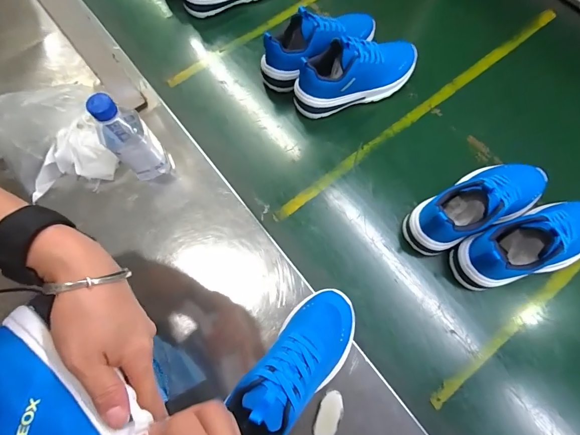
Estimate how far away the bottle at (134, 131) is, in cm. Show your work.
Endpoints: (93, 93), (158, 177)
Actual size ≈ 15.8 cm
Apparent size = √((158 − 93)² + (177 − 93)²) = 106 px
Focal length ≈ 340 px
Depth = focal length × actual size / apparent size = 340 × 15.8 / 106 = 50.7 cm
